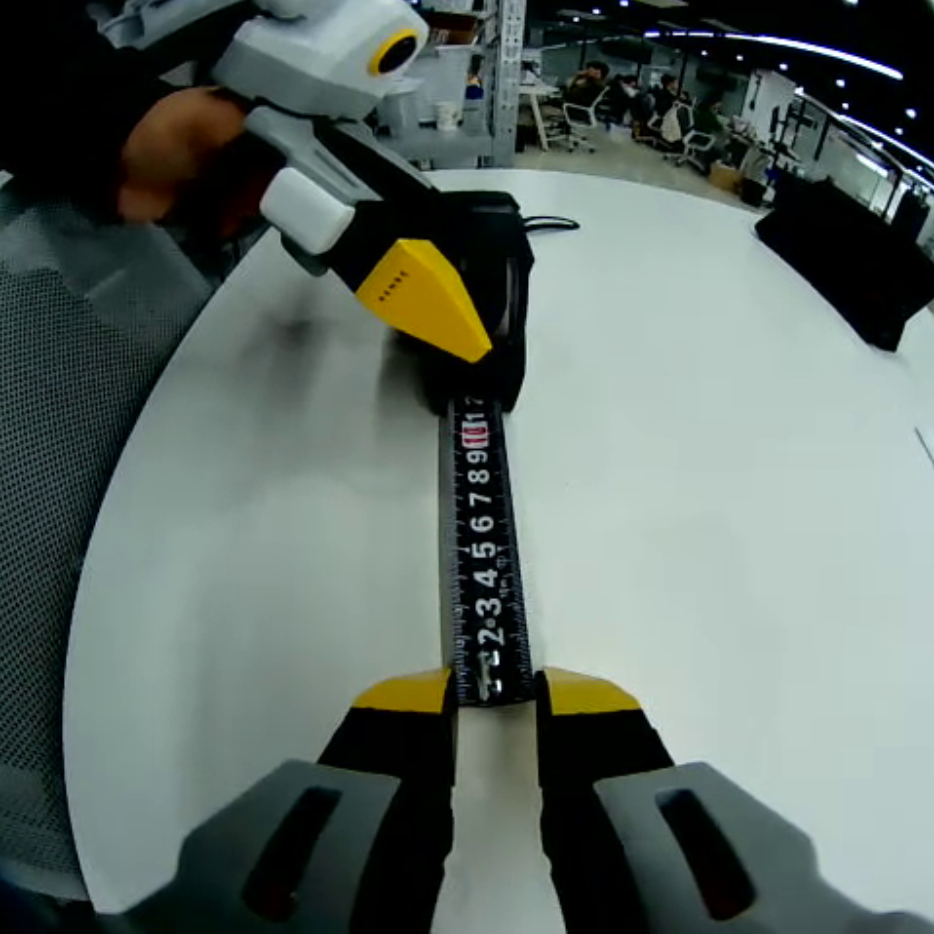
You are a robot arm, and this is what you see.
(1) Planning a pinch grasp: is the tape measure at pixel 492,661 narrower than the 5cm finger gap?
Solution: yes
